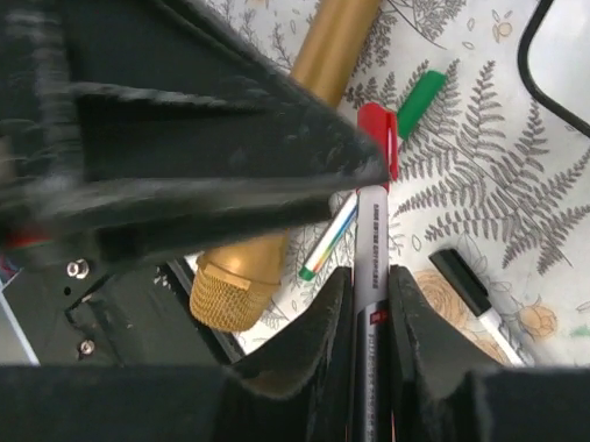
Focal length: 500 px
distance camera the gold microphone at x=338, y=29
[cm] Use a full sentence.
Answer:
From where the picture was taken, the gold microphone at x=338, y=29 is about 27.7 centimeters away.
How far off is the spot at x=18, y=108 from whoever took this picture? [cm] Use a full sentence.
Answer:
The distance from the camera to the spot at x=18, y=108 is 10.6 centimeters.
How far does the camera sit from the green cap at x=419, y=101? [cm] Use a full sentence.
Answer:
The camera is separated from the green cap at x=419, y=101 by 27.4 centimeters.
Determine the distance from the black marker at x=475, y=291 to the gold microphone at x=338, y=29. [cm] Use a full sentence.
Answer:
Taking depth into account, the black marker at x=475, y=291 and the gold microphone at x=338, y=29 are 16.2 centimeters apart.
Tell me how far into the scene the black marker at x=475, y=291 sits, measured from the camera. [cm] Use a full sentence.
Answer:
The black marker at x=475, y=291 has a depth from the camera of 25.6 centimeters.
